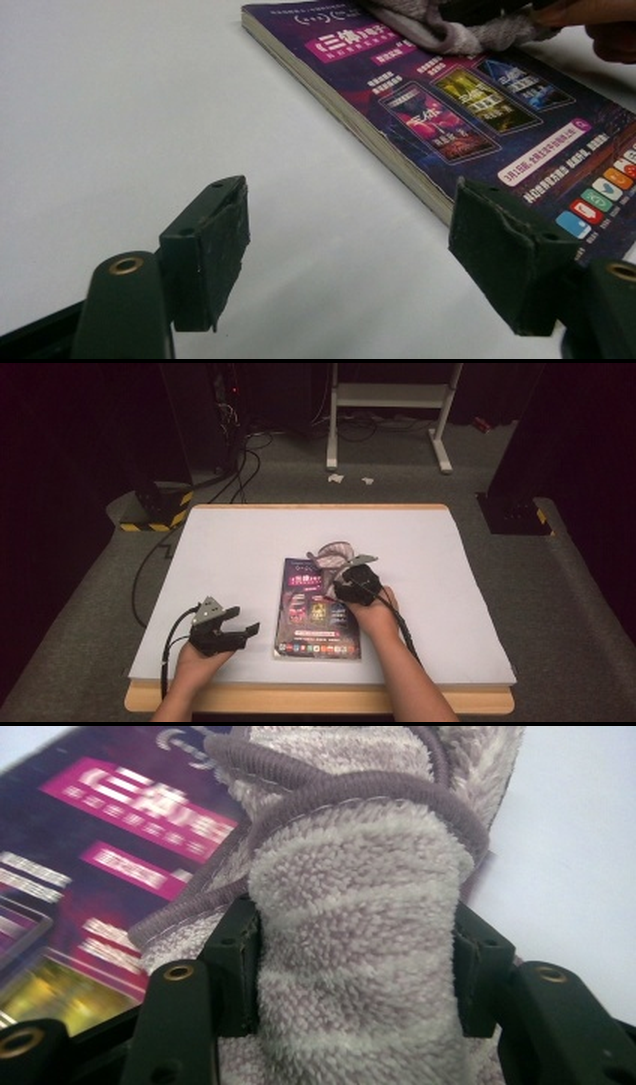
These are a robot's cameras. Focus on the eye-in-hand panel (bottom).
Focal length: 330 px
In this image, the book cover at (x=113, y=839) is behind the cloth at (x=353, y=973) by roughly 6.2 centimetres.
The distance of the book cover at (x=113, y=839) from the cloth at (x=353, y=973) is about 11.4 centimetres.
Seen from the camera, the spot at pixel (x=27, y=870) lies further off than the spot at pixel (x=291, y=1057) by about 5.2 centimetres.
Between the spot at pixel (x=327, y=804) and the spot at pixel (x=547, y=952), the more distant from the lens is the spot at pixel (x=547, y=952).
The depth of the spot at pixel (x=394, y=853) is 6.9 centimetres.
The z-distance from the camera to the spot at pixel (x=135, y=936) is 10.1 centimetres.
